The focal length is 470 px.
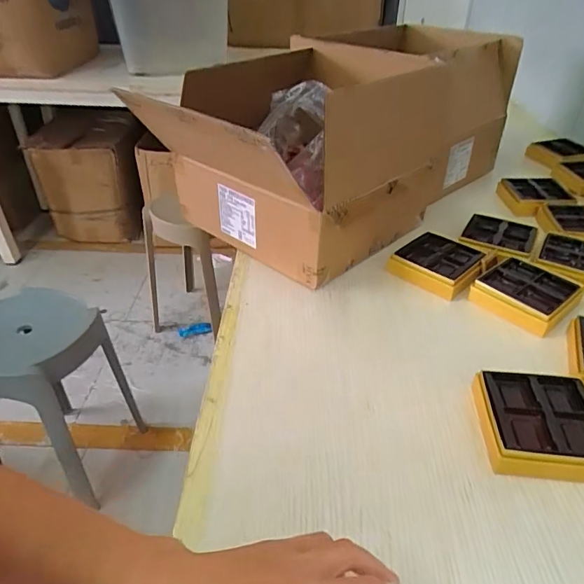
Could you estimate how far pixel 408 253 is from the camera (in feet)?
2.14

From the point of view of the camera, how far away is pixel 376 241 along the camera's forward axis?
66.6 cm

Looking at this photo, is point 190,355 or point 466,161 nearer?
point 466,161

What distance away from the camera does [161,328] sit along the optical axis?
1771 mm

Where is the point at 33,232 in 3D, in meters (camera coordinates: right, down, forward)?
(-1.346, -0.308, 2.461)

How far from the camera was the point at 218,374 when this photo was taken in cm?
49.1

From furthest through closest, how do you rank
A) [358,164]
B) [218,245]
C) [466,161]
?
[218,245] → [466,161] → [358,164]

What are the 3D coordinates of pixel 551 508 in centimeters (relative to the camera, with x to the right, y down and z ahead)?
(20.8, 17.3, 37.8)

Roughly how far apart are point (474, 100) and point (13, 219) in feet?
7.60

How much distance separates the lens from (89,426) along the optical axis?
1.39 metres

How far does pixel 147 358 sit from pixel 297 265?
117.8 centimetres

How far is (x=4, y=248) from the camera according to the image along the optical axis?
7.223 feet

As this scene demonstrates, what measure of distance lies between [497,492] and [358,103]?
0.40 metres

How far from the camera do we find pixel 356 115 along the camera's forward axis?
51.1cm

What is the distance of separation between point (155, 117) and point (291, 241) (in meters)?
0.24

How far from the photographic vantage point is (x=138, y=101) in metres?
0.60

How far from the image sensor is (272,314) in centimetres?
57.0

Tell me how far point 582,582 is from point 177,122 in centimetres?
59.7

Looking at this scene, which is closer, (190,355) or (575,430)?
(575,430)

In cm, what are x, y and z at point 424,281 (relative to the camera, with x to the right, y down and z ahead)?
(17.3, -1.3, 61.8)

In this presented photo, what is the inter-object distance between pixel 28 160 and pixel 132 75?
0.79 metres

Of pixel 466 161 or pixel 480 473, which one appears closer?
pixel 480 473

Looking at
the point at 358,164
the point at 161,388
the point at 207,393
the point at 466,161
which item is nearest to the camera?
the point at 207,393
